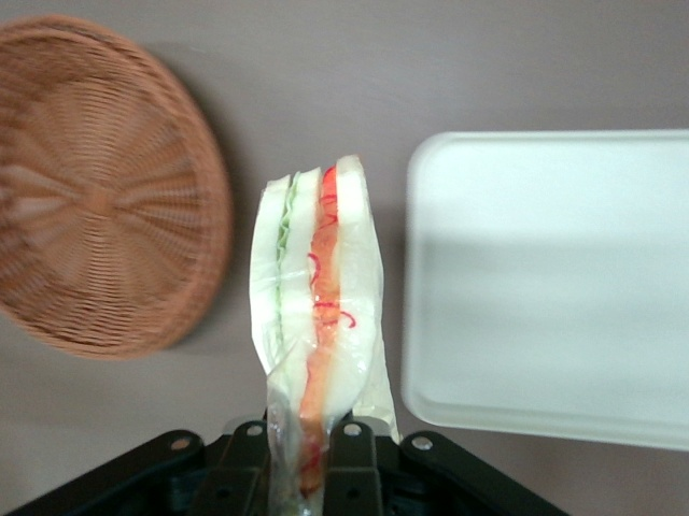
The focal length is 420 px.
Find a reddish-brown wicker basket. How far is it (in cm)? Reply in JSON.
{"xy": [115, 231], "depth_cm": 40.4}
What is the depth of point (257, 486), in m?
0.09
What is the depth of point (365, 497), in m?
0.08
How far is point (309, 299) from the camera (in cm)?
14.6
